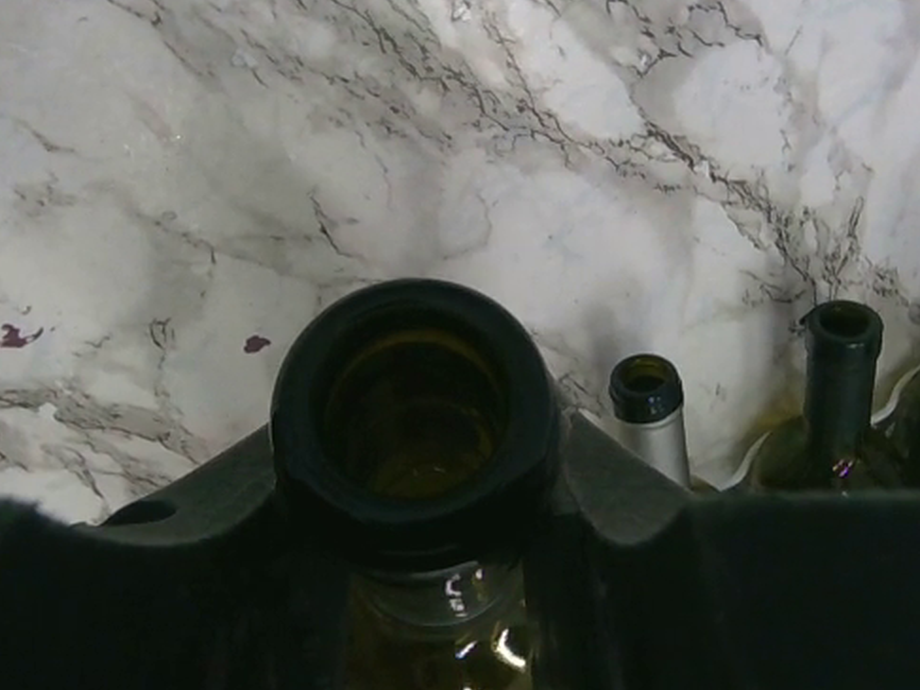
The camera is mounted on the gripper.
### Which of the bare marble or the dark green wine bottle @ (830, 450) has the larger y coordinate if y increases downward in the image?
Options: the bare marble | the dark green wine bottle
the dark green wine bottle

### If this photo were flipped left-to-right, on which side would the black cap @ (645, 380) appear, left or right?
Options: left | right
left

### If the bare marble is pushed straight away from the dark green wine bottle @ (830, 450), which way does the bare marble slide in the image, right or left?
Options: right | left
left

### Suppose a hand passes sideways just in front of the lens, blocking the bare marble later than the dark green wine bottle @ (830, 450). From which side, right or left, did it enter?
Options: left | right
right

